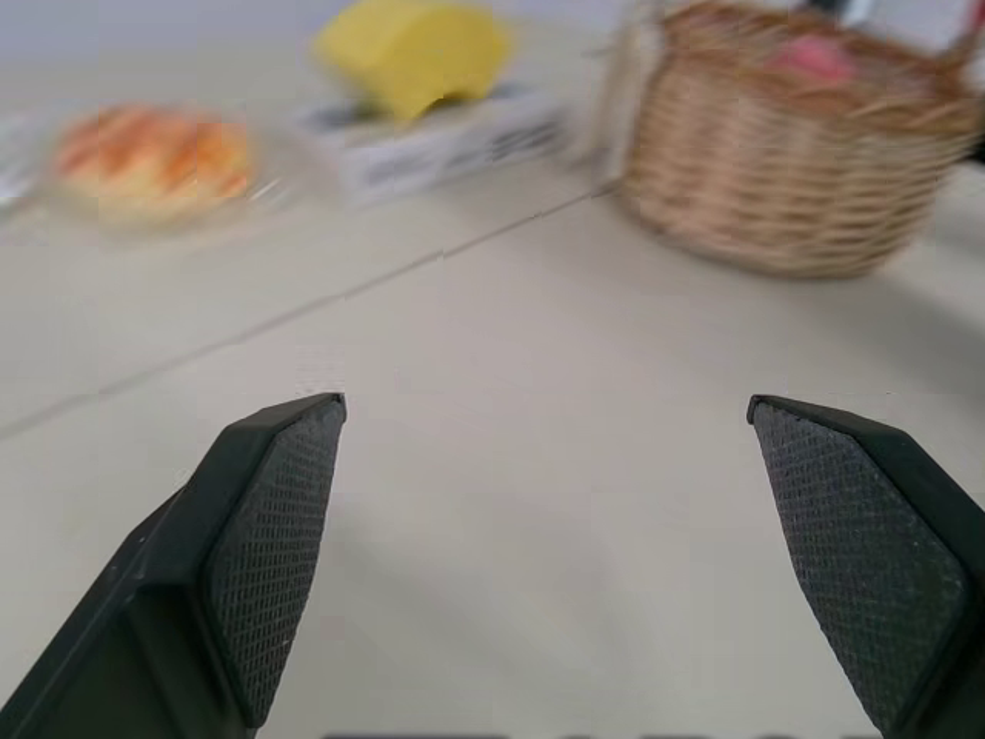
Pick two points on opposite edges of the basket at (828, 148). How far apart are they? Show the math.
Actual span ≈ 16.7 cm
Edges: (638, 116), (949, 169)
Span in the image = √((949 − 638)² + (169 − 116)²) = 315 px
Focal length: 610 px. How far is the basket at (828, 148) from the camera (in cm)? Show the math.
Distance from the camera = focal length × actual span ÷ span in the image = 610 × 16.7 ÷ 315 = 32.3 cm
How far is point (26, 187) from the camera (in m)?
0.322
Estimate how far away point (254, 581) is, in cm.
6.7
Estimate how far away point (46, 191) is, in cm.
32.2
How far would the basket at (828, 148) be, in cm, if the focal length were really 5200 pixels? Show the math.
Distance from the camera = focal length × actual span ÷ span in the image = 5200 × 16.7 ÷ 315 = 275.7 cm
